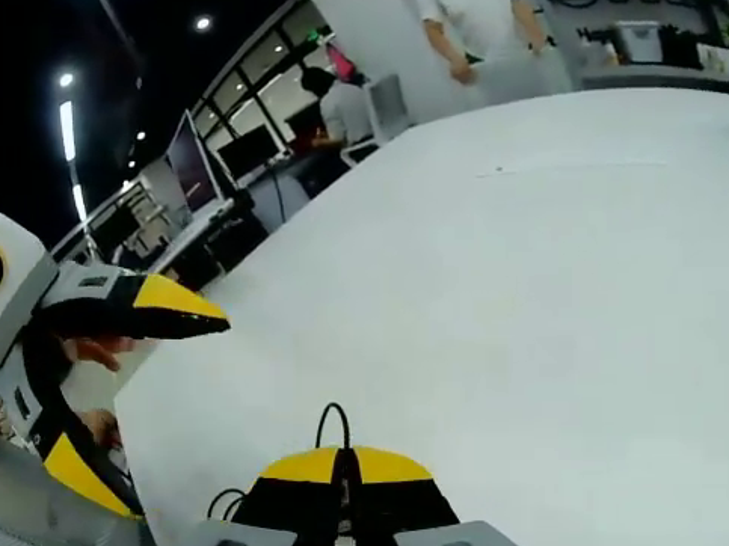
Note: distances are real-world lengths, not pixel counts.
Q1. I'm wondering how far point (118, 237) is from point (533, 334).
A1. 394.0 cm

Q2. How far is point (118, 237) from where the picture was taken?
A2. 282.7 cm

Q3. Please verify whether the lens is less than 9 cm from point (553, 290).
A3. nope

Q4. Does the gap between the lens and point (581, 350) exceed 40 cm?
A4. nope

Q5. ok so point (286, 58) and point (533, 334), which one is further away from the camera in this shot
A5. point (286, 58)

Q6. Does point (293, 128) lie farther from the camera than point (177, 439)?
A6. yep

